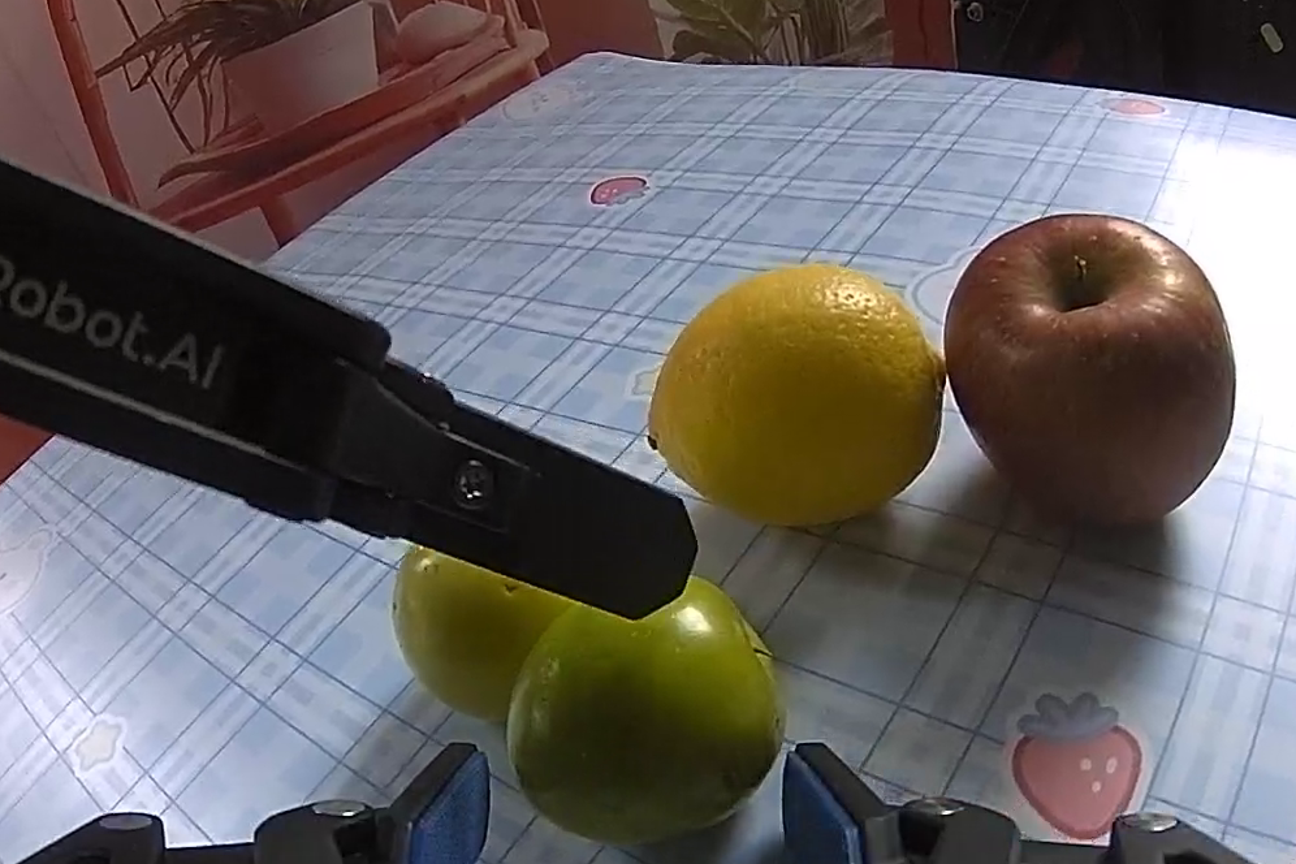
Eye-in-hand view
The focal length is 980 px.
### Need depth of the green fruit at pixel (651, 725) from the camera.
12.8 centimeters.

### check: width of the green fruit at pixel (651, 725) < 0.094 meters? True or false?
True.

